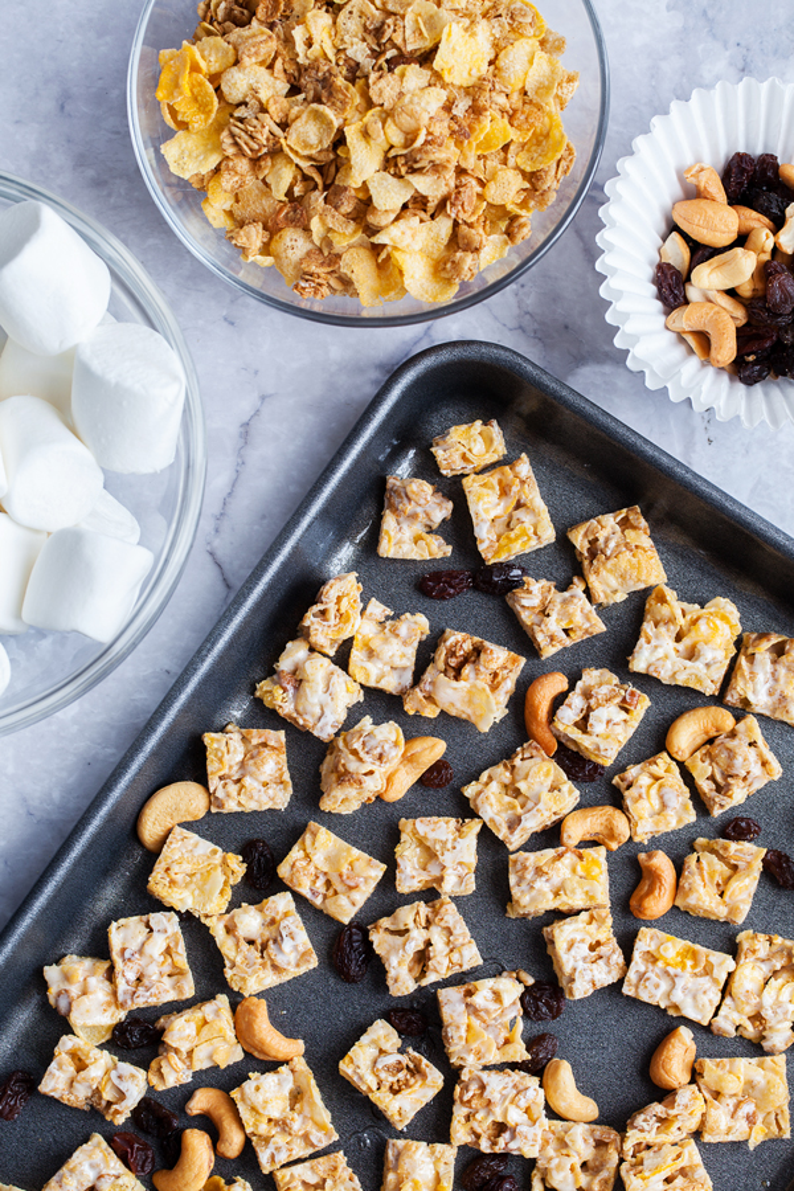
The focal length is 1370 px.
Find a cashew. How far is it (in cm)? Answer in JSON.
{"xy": [543, 708], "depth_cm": 37.9}
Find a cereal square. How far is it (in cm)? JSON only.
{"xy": [466, 680], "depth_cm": 37.5}
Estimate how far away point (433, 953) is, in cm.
37.2
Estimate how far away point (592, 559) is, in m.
0.38
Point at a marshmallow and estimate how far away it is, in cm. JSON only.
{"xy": [129, 397], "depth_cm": 31.6}
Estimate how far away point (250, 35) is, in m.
0.33
